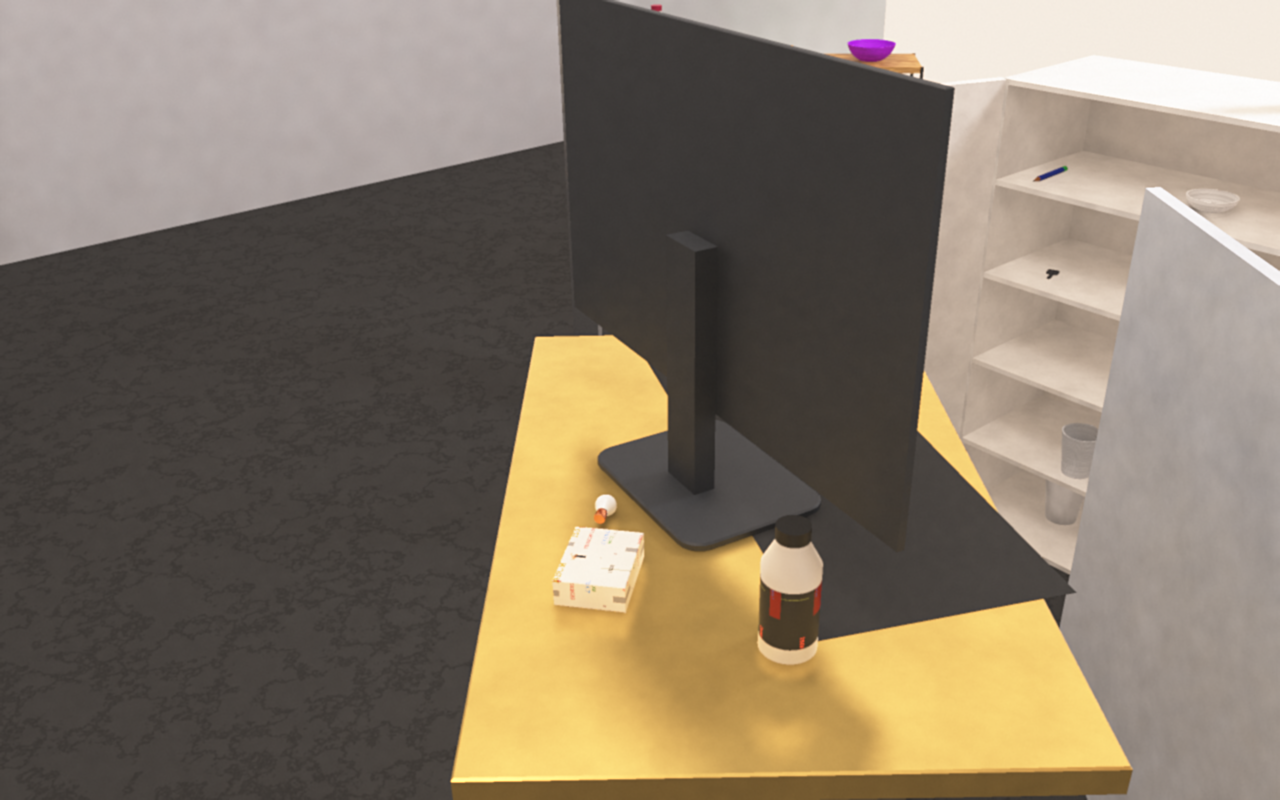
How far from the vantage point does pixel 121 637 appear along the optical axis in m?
2.104

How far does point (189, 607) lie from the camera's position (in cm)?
218.0

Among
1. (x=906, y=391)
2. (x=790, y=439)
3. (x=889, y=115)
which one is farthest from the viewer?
(x=790, y=439)

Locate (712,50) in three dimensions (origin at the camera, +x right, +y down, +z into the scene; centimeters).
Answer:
(6.4, -30.9, 98.6)

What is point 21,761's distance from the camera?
182.9 centimetres

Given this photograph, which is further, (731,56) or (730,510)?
(730,510)

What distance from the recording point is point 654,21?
1062mm

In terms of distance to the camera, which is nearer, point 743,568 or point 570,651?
point 570,651

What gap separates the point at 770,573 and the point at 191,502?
195.6 cm

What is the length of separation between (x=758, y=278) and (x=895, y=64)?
211.1cm

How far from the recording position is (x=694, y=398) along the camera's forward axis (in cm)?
111.8

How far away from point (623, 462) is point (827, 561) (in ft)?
0.875

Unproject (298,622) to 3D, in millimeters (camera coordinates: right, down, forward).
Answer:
(-653, 426, 2133)

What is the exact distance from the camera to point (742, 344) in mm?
1062

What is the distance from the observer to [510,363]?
10.264 ft

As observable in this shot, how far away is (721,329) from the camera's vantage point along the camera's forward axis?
1090 millimetres

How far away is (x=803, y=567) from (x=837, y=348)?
0.601 feet

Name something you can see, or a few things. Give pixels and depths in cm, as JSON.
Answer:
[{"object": "bottle", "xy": [790, 593], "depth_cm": 91.5}, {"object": "bulb", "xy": [604, 508], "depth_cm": 114.1}]
